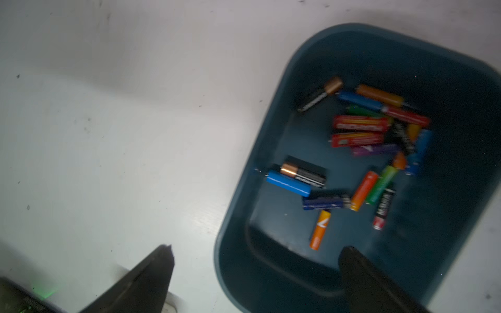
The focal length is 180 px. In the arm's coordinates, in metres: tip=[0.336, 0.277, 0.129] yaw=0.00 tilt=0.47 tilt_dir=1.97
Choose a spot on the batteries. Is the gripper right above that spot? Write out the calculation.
Batteries: pixel (360, 127)
Spot straight below the gripper: (270, 199)
Gap right in the picture ≈ 0.091 m
Gap up in the picture ≈ 0.076 m
Picture right, in the arm's axes = (cos(yaw), sin(yaw)) = (cos(0.00), sin(0.00)) = (1.000, 0.000)
Picture up, in the arm's axes = (-sin(yaw), cos(yaw)) = (0.000, 1.000)
Move = gap right × picture right + gap up × picture up = 0.091 × (1.000, 0.000) + 0.076 × (0.000, 1.000) = (0.091, 0.076) m
New position = tip + move = (0.336, 0.277) + (0.091, 0.076) = (0.427, 0.353) m
Length of the move = √(0.091² + 0.076²) = 0.119 m
Lined up (within 0.02 m)? 0.119 ≥ 0.02, so no
